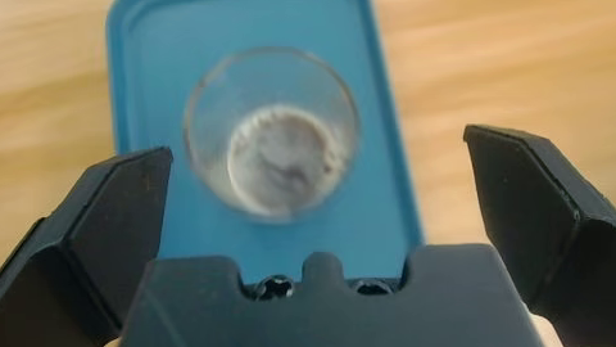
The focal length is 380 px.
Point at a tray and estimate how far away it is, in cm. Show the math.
Position in the image: (175, 26)
Endpoints: (117, 148), (393, 109)
Apparent size = √((393 - 117)² + (148 - 109)²) = 279 px
Real size ≈ 17.0 cm
Distance = focal length × real size / apparent size = 380 × 17.0 / 279 = 23.2 cm
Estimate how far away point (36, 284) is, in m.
0.07
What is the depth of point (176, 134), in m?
0.24
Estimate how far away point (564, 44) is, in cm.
25.0
